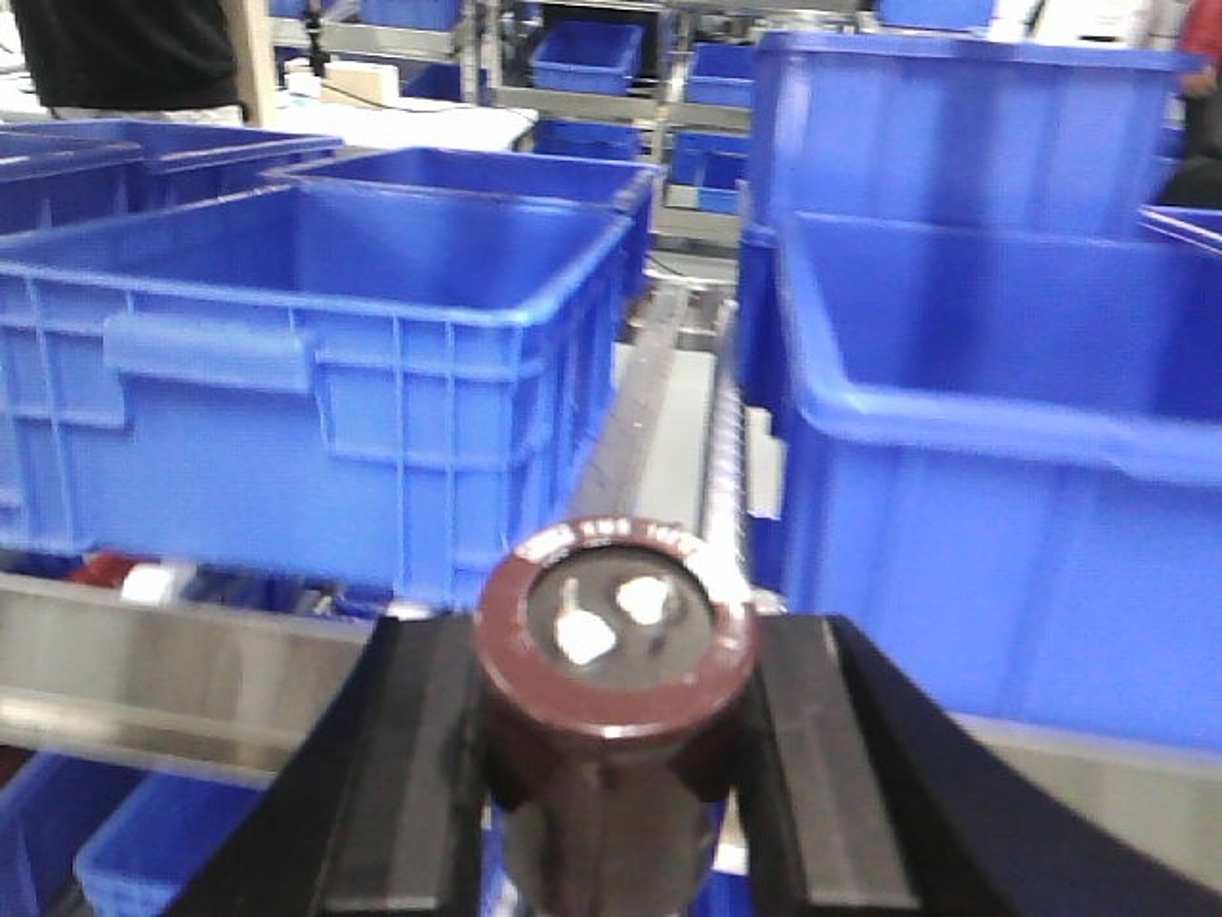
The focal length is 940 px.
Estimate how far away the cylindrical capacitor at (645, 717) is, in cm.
9.0
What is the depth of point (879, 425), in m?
0.381
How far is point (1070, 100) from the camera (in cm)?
74.4
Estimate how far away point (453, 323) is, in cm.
45.3
